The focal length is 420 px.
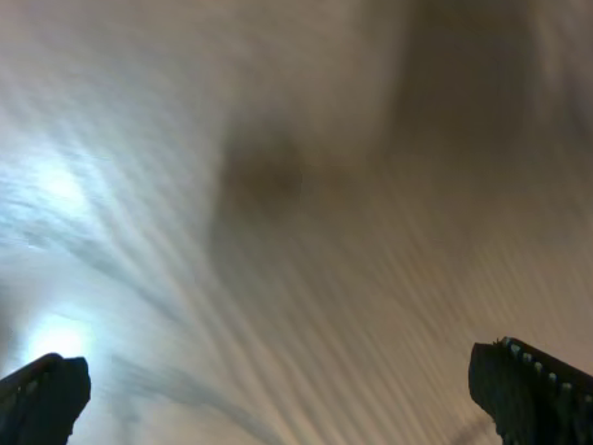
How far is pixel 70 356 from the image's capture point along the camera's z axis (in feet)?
0.553

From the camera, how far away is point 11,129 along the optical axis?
0.147m

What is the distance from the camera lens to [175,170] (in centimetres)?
15.8

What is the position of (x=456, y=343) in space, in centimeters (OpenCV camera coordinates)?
(7.1, 5.4, 19.0)

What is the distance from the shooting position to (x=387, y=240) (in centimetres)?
17.5

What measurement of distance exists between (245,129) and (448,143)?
80 mm

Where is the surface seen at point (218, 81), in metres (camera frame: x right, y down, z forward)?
(-0.028, -0.051, 0.153)

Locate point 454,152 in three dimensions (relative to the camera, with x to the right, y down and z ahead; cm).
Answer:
(6.3, -2.8, 17.0)

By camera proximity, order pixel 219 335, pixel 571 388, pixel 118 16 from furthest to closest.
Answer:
pixel 219 335
pixel 118 16
pixel 571 388

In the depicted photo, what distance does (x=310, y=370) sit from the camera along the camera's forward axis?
7.23 inches

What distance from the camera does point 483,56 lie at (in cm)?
16.3

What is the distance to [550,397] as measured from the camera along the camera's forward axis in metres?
0.074

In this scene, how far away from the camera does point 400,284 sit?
0.180 metres

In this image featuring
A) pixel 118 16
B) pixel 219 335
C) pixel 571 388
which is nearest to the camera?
pixel 571 388

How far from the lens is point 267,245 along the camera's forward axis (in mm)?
169

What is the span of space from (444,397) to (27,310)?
0.184 m

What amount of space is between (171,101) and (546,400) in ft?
0.460

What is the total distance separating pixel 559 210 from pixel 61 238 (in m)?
0.204

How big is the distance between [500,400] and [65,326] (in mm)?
156

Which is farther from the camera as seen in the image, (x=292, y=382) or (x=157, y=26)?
(x=292, y=382)

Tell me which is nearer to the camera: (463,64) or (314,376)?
(463,64)

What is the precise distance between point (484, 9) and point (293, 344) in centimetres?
15.1

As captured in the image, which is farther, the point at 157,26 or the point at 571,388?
the point at 157,26
